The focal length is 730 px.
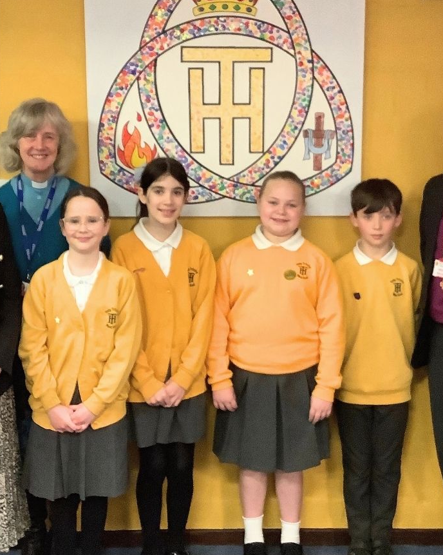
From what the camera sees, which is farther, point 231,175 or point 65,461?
point 231,175

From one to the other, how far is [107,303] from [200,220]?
662mm

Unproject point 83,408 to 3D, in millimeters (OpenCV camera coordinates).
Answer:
(-443, 421, 2332)

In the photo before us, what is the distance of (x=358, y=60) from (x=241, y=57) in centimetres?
45

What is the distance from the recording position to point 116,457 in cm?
240

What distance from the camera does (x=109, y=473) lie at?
2.39 metres

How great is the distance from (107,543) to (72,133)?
5.33 ft

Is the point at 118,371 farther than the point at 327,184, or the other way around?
the point at 327,184

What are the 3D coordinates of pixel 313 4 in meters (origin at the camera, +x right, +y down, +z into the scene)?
(0.35, -1.03, 2.73)

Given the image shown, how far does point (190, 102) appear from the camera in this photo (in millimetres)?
2778

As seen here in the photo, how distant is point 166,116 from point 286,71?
0.49 meters

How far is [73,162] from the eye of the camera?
2698 mm

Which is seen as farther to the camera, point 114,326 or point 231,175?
point 231,175

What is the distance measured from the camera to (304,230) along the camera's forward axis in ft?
9.43

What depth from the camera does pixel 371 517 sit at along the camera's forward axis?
282 cm

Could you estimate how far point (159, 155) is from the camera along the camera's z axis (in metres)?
2.80

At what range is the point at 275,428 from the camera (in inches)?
103

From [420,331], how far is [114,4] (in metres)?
1.67

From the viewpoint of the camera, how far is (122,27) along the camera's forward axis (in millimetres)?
2723

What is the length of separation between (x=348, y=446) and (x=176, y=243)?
1012mm

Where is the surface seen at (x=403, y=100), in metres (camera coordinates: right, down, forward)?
(0.71, -0.69, 2.82)
